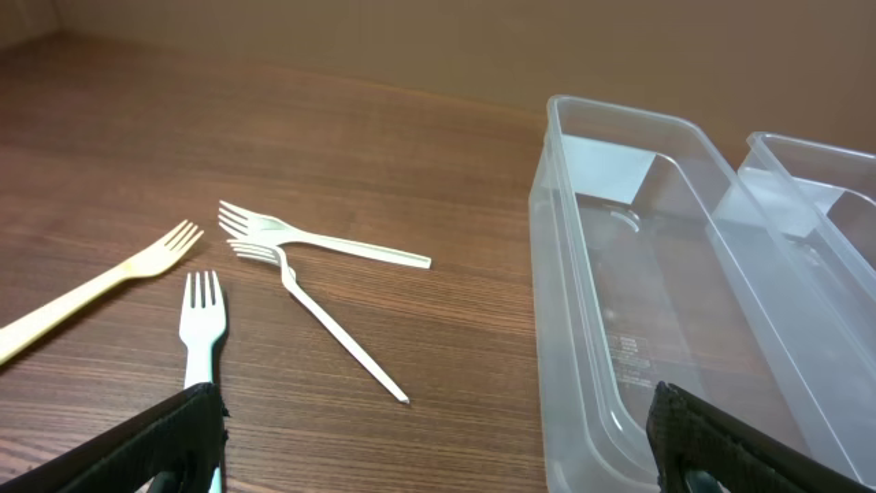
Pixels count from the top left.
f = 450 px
The distance separating the cream fork at pixel [162, 254] from the fingertips is 289 mm.
The side of the gripper that the white fork at pixel [244, 223] is on is the left.
The white plastic utensil at pixel [268, 254] sits 262 mm from the gripper's fingertips.
Only counting the approach direction, the white fork at pixel [244, 223] is forward of the fingertip plane by 248 mm.
